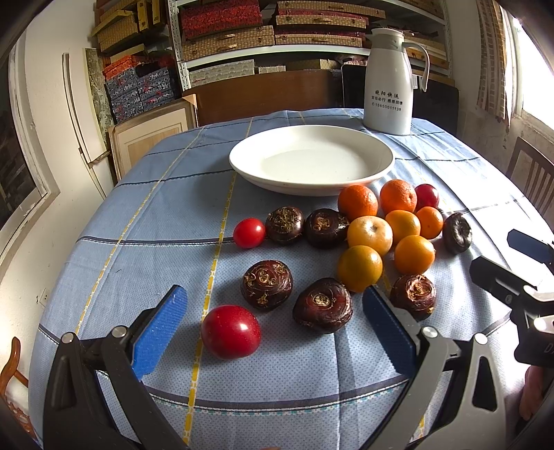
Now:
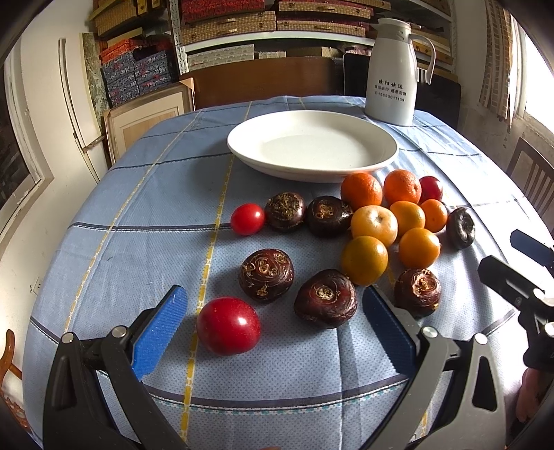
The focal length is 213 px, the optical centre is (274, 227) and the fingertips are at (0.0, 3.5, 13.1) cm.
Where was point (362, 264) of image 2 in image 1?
[357, 272]
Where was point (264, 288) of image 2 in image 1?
[264, 296]
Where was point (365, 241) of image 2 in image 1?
[359, 250]
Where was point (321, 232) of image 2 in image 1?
[318, 243]
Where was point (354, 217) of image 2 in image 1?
[350, 228]
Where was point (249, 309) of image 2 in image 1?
[250, 316]
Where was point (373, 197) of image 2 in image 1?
[368, 208]
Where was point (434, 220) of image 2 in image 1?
[429, 227]
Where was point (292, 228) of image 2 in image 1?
[291, 240]
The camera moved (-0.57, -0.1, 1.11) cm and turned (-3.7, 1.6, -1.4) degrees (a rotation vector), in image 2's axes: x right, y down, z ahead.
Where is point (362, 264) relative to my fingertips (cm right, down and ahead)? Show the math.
In image 1: (357, 272)
Lens distortion: small
With the camera's turn undone = (357, 272) rotated by (3.7, -1.6, 1.4) degrees = (348, 259)
Disparity in x = 348 - 362 = -14 px
Pixels from centre = 348 - 274 = 74 px
Depth = (focal length * move right - pixels from centre * move ahead) / disparity = (213 * (-0.57) - 74 * 1.11) / (-14) = (-121.41 - 82.14) / (-14) = -203.55 / (-14) = 14.5 cm
Right of the camera ~ 6.5 cm
Down from the camera ~ 2.7 cm
Offset = (right, down, depth) - fingertips = (6.5, 2.7, 14.5) - (0.0, 3.5, 13.1) = (6.5, -0.8, 1.4) cm
Would the fingertips close on that exact spot? no
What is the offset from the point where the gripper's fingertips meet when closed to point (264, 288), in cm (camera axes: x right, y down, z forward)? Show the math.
In image 1: (264, 296)
Lens distortion: small
With the camera's turn undone = (264, 296) rotated by (3.7, -1.6, 1.4) degrees = (257, 281)
Disparity in x = 257 - 264 = -7 px, too small to triangulate
Depth by eye ~ 14.2 cm
Right of the camera = (x - centre x) * depth / focal length = (264 - 274) * 14.2 / 213 = -0.7 cm
Down from the camera = (y - centre y) * depth / focal length = (288 - 227) * 14.2 / 213 = 4.1 cm
Offset = (right, down, depth) - fingertips = (-0.7, 4.1, 14.2) - (0.0, 3.5, 13.1) = (-0.7, 0.6, 1.1) cm
Would the fingertips close on that exact spot? maybe
